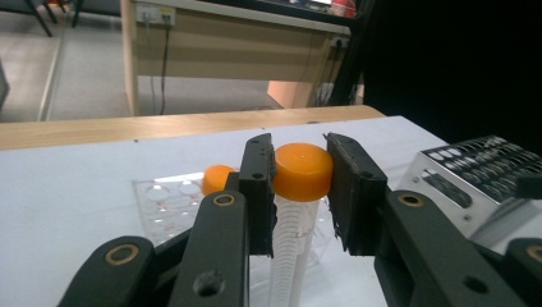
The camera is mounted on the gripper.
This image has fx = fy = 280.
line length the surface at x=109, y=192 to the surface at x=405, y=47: 1.39 meters.
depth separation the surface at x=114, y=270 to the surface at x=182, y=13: 1.30 meters.
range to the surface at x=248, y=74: 1.70 meters.
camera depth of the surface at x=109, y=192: 0.29 meters.
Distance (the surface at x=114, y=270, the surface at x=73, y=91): 2.23 meters.
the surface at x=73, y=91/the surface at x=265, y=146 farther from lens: The surface at x=73, y=91.
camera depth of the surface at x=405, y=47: 1.29 meters.
